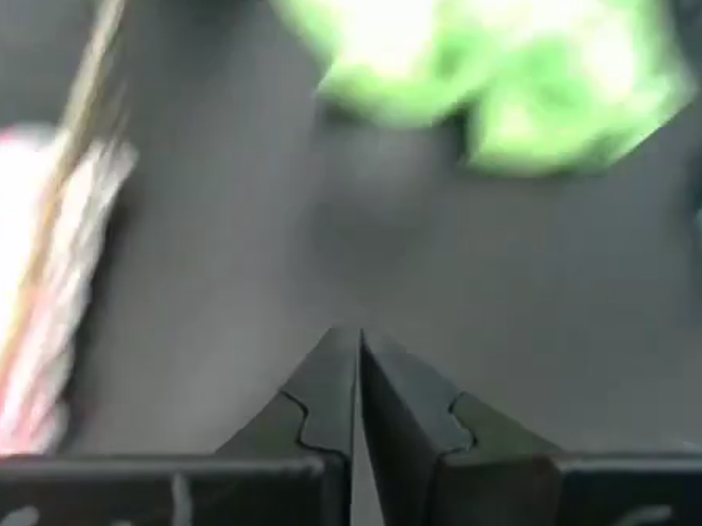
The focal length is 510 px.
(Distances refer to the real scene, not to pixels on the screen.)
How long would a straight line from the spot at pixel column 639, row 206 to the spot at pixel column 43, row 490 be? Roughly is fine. 0.35 metres
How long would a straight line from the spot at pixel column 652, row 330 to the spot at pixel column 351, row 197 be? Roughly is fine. 0.19 metres
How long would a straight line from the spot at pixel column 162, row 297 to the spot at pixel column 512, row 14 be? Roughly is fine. 0.27 metres
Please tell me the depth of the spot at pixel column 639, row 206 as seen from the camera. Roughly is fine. 0.32 metres
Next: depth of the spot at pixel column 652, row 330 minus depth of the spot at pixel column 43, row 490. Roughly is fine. 0.27 metres
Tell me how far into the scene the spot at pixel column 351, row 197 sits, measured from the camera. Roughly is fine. 0.30 metres
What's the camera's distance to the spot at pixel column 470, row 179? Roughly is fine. 0.31 metres
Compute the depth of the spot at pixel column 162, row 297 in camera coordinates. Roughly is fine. 0.26 metres
